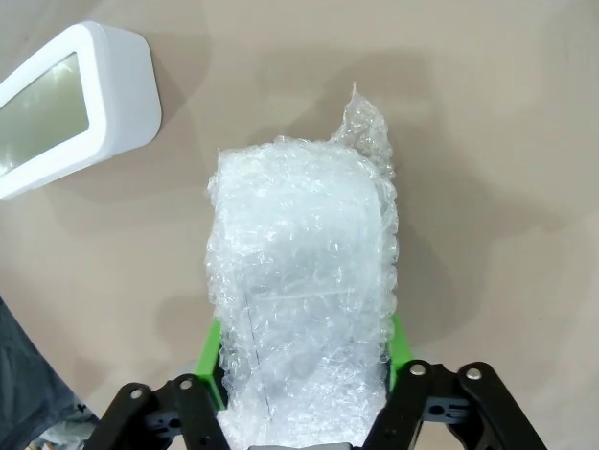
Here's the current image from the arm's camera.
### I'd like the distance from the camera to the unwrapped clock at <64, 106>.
5.4 inches

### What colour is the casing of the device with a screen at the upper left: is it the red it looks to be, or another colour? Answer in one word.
White

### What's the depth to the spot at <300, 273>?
4.0 inches

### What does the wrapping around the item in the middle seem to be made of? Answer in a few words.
Clear plastic bubble wrap

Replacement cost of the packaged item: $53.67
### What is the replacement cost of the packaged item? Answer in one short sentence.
The replacement cost is $53.67.

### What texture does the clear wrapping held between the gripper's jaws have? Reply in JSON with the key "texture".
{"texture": "bubbly"}

